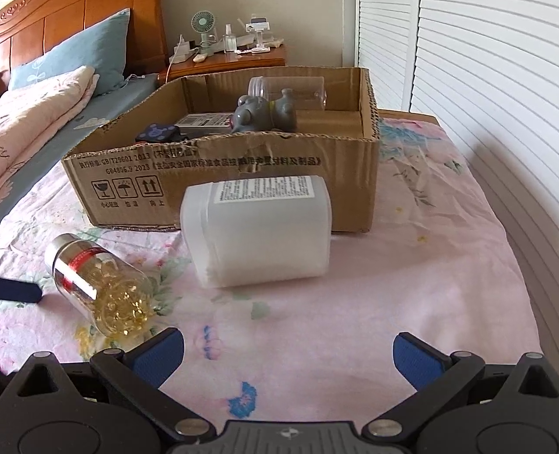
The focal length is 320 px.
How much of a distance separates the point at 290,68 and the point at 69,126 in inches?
32.28

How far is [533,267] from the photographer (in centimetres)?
32.9

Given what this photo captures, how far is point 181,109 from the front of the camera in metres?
0.421

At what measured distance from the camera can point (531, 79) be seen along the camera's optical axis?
29.1 centimetres

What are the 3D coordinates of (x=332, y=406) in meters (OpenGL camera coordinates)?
(0.026, -0.089, -0.144)

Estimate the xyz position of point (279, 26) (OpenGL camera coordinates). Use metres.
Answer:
(-0.008, 0.924, -1.301)

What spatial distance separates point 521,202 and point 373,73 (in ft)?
3.139

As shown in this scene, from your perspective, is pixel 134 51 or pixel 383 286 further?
pixel 134 51

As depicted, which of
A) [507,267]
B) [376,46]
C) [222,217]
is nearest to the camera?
[222,217]

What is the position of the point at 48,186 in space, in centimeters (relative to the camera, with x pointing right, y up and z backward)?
(-31.8, 6.4, -36.7)

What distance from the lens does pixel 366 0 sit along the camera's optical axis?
3.439 ft

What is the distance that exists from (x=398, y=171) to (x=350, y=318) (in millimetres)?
175

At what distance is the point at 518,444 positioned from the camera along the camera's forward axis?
0.037 m

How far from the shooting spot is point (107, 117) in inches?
33.37

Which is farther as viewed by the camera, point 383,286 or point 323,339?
point 383,286

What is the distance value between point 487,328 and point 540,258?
25.5 cm

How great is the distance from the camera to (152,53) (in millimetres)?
1172

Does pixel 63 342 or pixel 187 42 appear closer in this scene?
pixel 63 342

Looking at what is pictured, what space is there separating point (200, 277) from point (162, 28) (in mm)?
1384

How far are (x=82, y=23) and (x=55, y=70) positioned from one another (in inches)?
11.02

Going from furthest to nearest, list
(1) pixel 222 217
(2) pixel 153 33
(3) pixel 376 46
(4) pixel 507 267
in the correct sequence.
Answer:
(2) pixel 153 33 > (3) pixel 376 46 > (4) pixel 507 267 > (1) pixel 222 217

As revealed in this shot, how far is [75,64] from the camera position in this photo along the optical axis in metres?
0.991

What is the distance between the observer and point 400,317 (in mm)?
179
